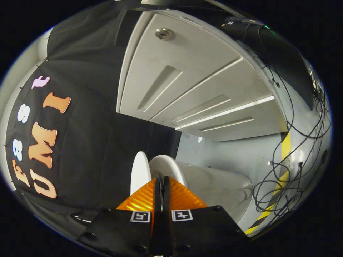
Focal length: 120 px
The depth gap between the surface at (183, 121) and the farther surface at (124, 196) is 19.7 inches.
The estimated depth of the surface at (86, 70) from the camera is 29.5 inches.
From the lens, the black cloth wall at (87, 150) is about 30.1 inches away.
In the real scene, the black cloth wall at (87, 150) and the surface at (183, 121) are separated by 33.1 inches, point to point.
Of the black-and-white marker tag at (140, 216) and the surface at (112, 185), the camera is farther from the surface at (112, 185).
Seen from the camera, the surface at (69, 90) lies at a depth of 26.7 inches.
